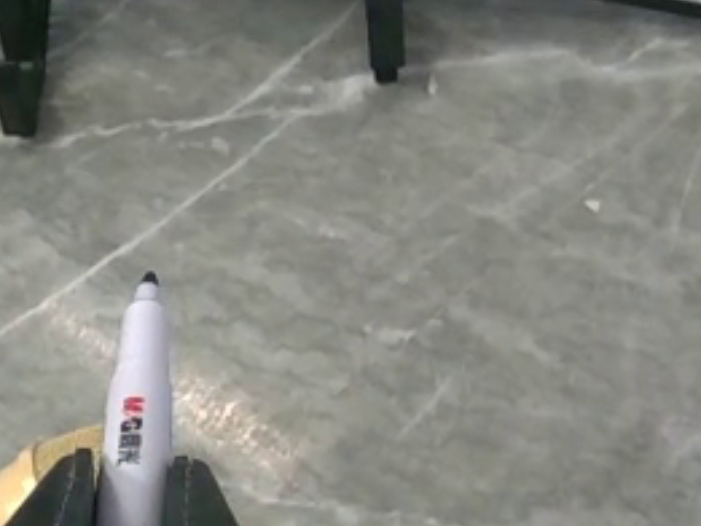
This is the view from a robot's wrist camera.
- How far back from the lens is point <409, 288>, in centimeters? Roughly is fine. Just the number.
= 39
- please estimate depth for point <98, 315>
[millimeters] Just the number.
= 400
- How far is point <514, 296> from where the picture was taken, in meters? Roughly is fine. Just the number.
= 0.39
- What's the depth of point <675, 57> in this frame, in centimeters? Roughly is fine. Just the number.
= 42
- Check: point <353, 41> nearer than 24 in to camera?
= yep
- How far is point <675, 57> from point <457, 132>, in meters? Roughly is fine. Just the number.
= 0.08
